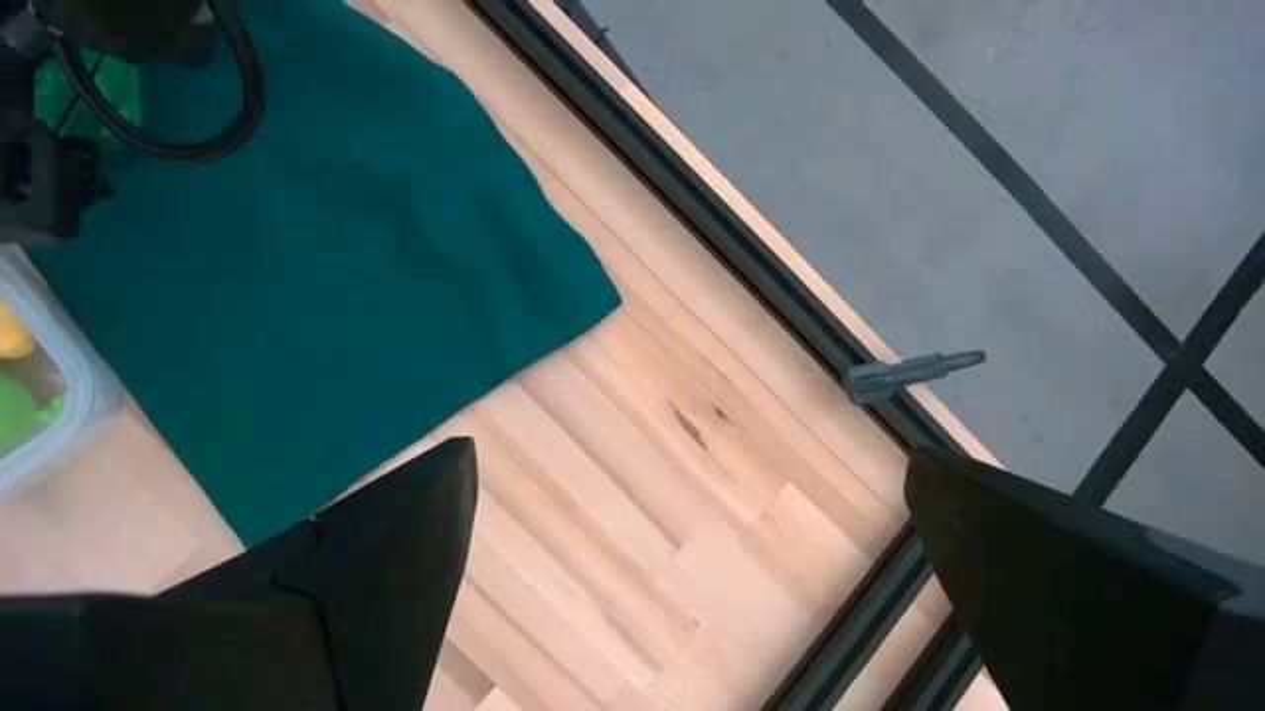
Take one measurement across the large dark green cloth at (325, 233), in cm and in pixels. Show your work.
True size: about 22.4 cm
Endpoints: (127, 384), (483, 114)
Size in the image = sqrt((483 - 127)^2 + (384 - 114)^2) = 447 px
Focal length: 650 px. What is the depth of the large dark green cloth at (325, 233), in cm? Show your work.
Distance = focal length * true size / size in the image = 650 * 22.4 / 447 = 32.6 cm
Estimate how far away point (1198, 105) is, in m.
1.61
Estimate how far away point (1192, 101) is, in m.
1.61
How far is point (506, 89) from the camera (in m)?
0.37
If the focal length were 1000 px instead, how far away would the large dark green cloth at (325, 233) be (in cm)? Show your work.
Distance = focal length * true size / size in the image = 1000 * 22.4 / 447 = 50.1 cm
